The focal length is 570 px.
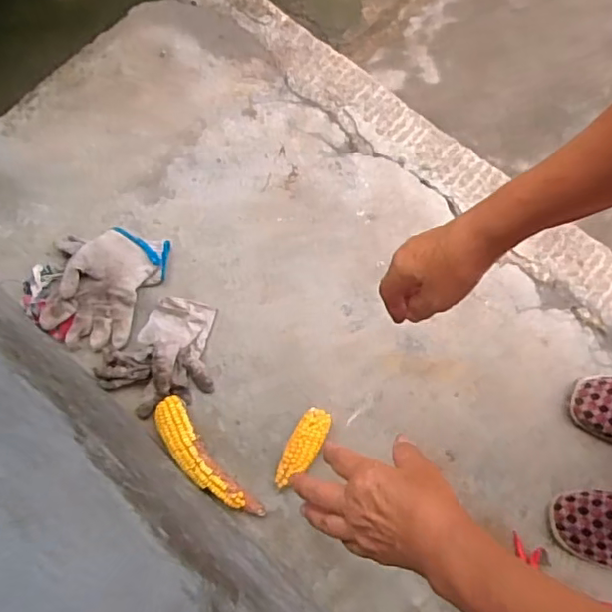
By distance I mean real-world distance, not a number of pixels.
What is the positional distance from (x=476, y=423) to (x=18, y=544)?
63.1cm

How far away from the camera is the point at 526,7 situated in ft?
5.755

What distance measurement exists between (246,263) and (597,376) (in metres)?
0.522

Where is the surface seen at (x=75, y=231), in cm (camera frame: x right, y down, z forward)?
(-35.8, -11.5, 87.8)

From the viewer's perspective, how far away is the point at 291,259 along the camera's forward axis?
84.8cm

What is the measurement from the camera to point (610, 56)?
1704 millimetres

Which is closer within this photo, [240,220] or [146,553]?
[146,553]

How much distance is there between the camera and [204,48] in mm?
960

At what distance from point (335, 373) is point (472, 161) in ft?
1.313

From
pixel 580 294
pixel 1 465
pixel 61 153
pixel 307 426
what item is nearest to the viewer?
pixel 1 465

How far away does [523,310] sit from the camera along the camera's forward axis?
81.6 cm

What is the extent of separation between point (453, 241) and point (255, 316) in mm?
471

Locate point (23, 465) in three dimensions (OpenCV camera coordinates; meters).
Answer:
(-0.170, 0.096, 0.341)

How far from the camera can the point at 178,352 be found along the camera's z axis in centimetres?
78.4

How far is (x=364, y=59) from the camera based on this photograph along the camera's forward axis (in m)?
1.675

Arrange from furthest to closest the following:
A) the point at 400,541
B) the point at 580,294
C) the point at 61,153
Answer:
the point at 61,153
the point at 580,294
the point at 400,541

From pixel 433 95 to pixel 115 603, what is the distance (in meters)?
1.640

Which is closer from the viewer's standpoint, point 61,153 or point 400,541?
point 400,541

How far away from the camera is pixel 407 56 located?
1.686 m

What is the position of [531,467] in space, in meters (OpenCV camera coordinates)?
(0.301, 0.216, 0.755)

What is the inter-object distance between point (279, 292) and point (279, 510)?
304 millimetres

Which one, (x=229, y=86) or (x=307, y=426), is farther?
(x=229, y=86)

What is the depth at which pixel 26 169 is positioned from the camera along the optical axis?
35.55 inches
